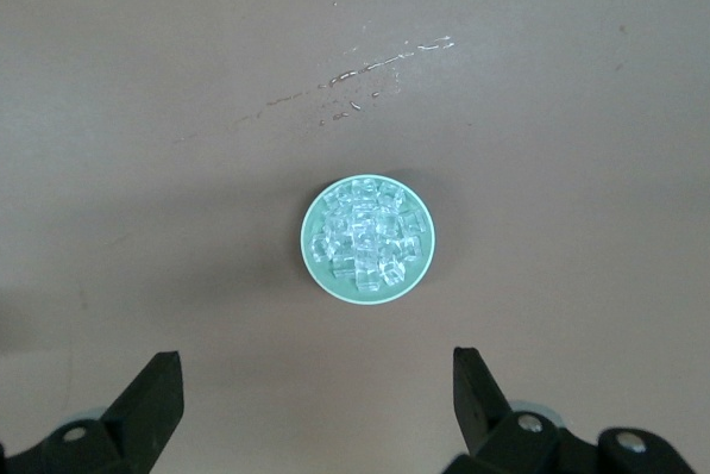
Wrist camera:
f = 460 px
To line up with the bowl at (307, 241), the gripper must shift left.
In the pointing direction, the distance still to close between the jaws and the bowl at (307, 241) is 30.2 cm.
